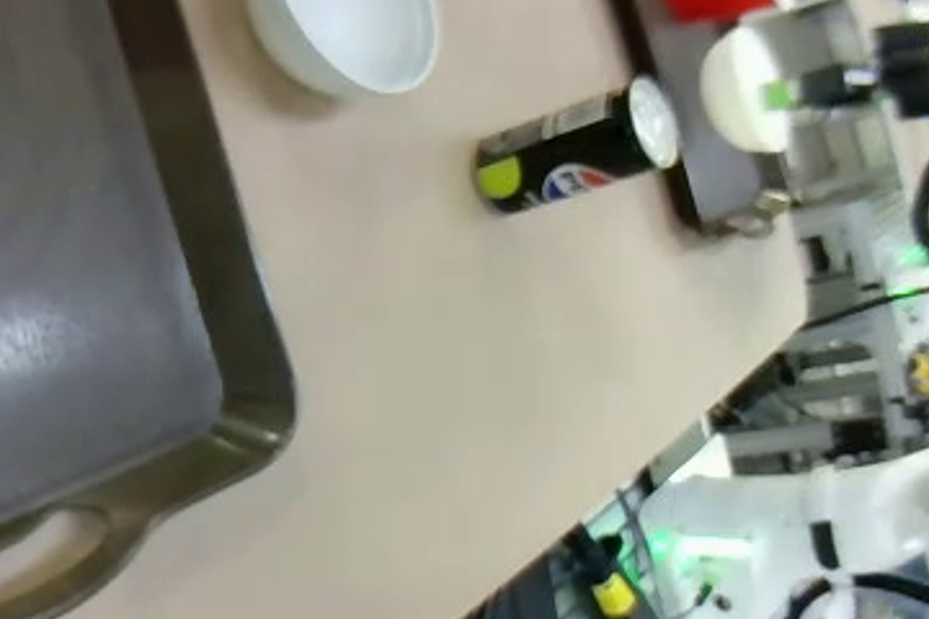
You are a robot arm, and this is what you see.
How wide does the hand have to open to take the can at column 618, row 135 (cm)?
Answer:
4.9 cm
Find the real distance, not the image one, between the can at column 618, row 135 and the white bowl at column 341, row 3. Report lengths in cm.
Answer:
16.4 cm
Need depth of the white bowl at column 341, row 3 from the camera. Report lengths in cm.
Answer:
47.1 cm
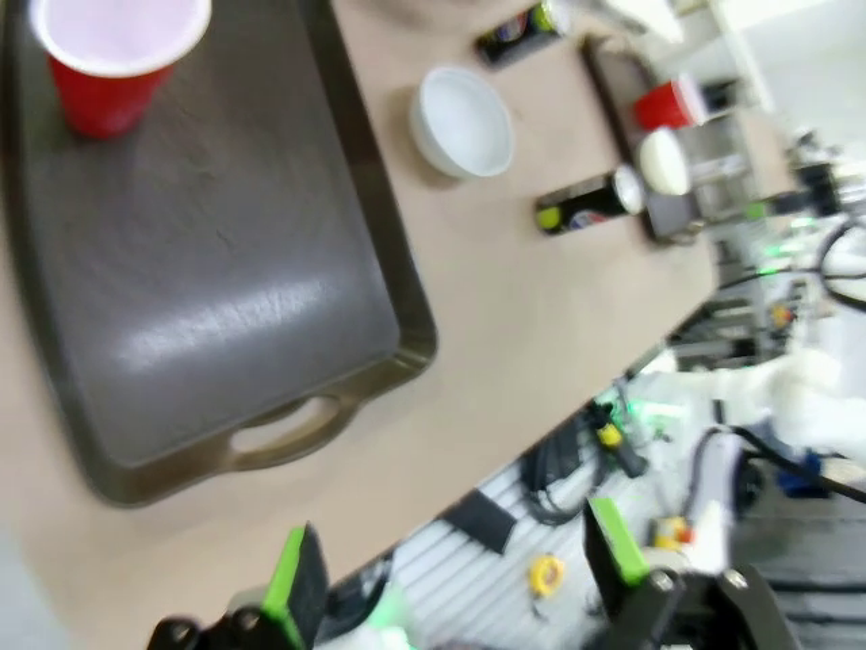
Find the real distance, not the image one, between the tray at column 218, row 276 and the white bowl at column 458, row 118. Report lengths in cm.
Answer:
29.1 cm
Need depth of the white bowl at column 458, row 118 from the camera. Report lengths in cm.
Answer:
46.4 cm
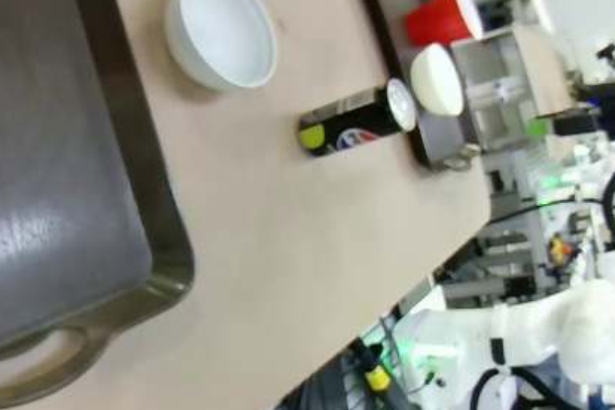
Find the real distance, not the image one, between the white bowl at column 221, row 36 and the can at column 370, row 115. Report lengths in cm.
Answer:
15.8 cm
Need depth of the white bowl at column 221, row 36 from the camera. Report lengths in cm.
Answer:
47.1 cm
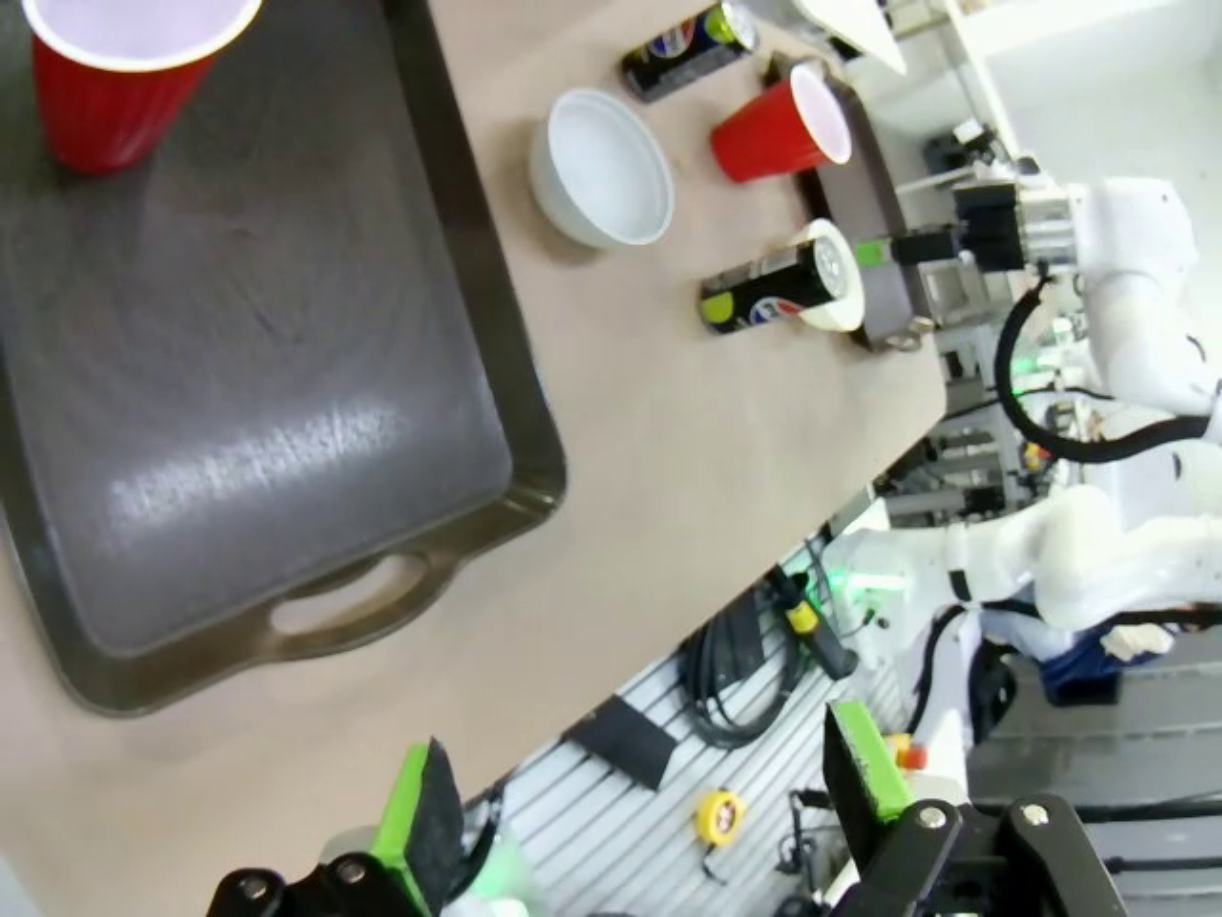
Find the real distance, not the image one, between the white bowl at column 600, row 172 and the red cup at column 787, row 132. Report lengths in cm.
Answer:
19.3 cm
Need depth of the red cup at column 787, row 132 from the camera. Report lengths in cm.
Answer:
54.1 cm
